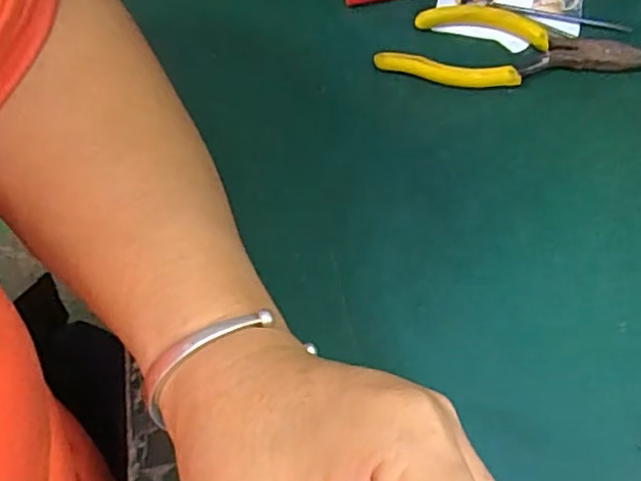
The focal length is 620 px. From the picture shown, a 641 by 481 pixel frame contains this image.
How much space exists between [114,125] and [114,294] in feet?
0.21

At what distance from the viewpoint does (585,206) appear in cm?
27.1

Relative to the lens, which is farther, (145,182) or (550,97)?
(550,97)

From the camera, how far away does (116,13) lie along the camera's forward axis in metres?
0.27

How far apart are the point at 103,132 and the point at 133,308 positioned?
0.07m

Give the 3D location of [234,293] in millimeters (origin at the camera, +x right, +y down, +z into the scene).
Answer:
(-27, 17, 204)

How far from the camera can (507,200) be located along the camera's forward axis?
0.28m

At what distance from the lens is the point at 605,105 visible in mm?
294

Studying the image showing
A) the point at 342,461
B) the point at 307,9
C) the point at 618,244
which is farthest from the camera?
the point at 307,9

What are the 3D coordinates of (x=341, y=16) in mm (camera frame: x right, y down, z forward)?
(12, -117, 339)

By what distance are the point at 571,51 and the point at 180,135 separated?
0.19m

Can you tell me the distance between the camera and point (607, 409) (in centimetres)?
22.9

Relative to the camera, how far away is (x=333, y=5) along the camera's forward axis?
1.122 ft

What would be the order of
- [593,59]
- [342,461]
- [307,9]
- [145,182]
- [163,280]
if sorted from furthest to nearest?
[307,9] > [593,59] > [145,182] > [163,280] > [342,461]

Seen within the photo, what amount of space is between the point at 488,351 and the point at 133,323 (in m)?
0.13

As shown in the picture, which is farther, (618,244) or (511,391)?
(618,244)

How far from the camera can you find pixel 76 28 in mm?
252

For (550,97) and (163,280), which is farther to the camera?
(550,97)

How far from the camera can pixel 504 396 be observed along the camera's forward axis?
0.23 meters

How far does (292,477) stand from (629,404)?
0.487 ft

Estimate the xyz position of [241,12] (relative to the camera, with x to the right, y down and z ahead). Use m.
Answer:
(-0.041, -0.124, 0.359)

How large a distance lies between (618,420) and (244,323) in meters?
0.15

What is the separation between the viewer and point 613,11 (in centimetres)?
31.6
